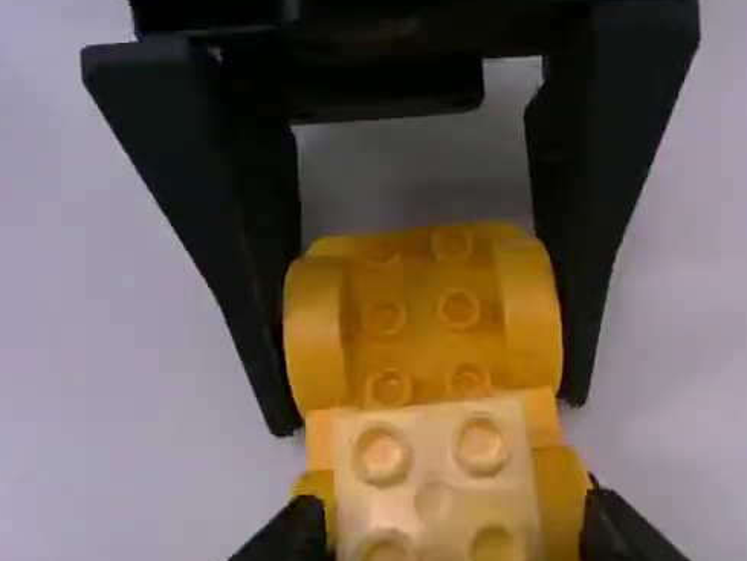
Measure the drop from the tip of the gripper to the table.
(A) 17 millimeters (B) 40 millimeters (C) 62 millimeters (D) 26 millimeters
(B)
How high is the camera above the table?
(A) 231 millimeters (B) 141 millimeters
(B)
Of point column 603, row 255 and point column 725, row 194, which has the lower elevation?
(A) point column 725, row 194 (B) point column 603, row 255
(A)
